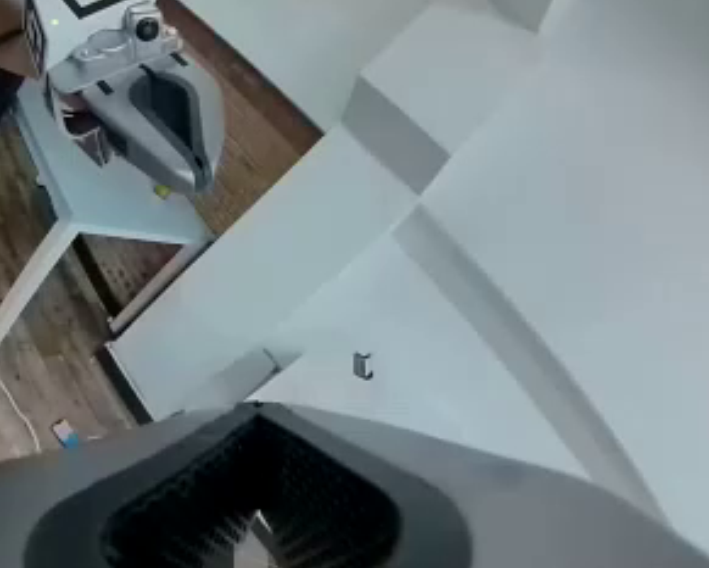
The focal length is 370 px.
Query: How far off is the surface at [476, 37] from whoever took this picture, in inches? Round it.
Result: 41 inches.
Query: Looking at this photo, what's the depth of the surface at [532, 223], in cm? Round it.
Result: 121 centimetres, roughly.
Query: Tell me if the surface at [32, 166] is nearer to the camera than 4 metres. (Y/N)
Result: Y
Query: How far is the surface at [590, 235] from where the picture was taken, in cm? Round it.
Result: 119 centimetres from the camera.
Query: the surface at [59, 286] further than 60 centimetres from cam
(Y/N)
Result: Y
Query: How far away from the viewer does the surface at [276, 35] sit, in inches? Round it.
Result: Around 52 inches.
